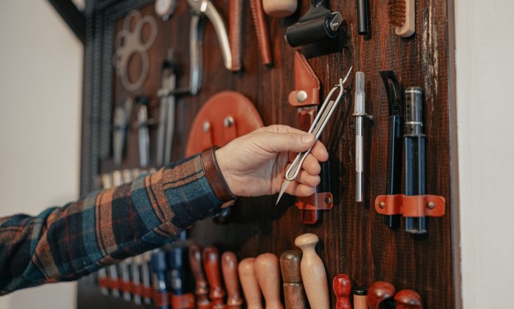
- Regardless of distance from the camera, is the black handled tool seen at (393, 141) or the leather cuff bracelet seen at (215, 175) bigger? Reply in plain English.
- Larger one: the black handled tool.
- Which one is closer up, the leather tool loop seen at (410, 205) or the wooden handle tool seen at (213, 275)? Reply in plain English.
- The nearer one is the leather tool loop.
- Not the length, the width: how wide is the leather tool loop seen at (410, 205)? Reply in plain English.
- Something like 24 mm.
